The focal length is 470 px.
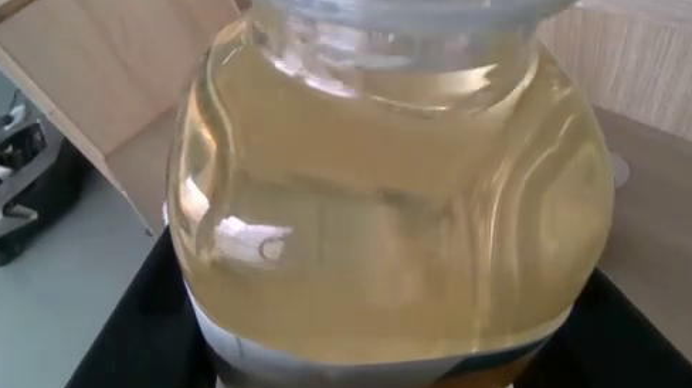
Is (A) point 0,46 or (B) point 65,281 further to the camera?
(B) point 65,281

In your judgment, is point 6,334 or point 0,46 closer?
point 0,46

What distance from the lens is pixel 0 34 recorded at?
569 mm

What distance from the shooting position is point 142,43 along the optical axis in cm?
69.3

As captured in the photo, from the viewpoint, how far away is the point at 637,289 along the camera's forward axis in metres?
0.432

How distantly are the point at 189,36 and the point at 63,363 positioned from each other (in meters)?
1.161

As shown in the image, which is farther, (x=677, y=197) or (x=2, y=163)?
(x=2, y=163)

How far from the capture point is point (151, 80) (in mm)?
729

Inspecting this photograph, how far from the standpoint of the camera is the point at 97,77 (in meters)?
0.673

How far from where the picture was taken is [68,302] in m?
1.480

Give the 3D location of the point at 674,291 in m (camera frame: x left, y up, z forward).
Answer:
(-0.285, -0.085, 0.424)

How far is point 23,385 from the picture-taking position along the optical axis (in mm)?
1330

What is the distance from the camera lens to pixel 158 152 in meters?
0.750

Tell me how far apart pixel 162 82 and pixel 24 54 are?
20.0 cm

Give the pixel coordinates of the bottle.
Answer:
(386, 225)

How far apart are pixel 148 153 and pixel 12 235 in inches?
47.61

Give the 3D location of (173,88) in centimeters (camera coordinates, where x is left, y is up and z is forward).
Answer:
(29.1, 17.9, 76.0)

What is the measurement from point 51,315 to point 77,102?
1.118 meters
